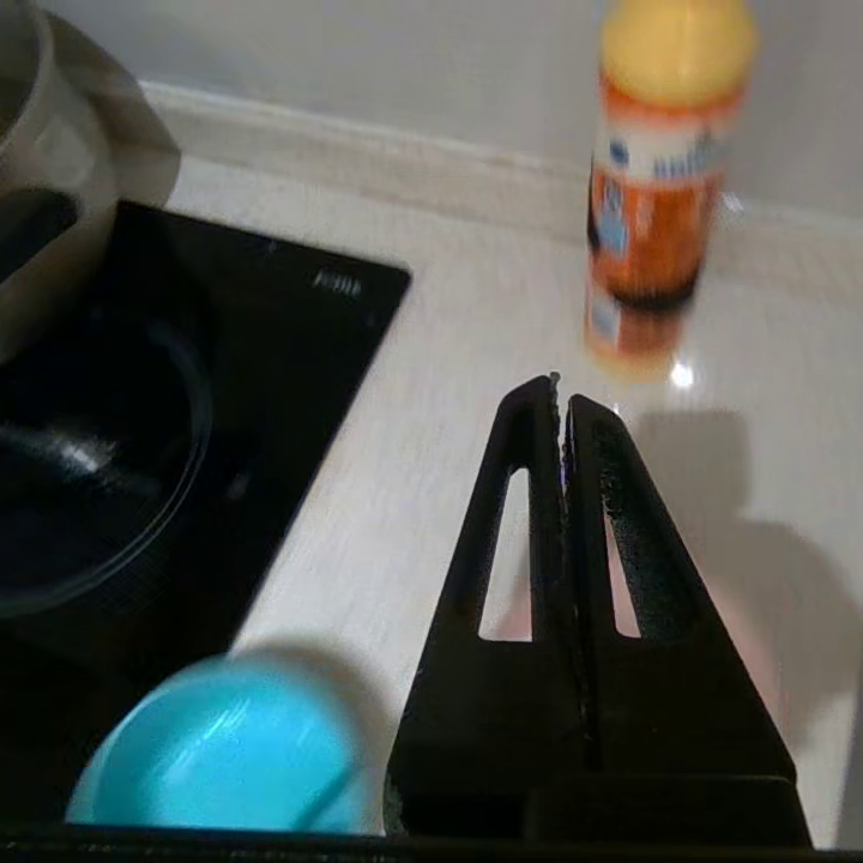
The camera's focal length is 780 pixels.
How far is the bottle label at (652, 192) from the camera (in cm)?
33.3
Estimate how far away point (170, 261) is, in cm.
48.8
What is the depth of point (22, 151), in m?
0.392
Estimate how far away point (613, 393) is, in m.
0.436
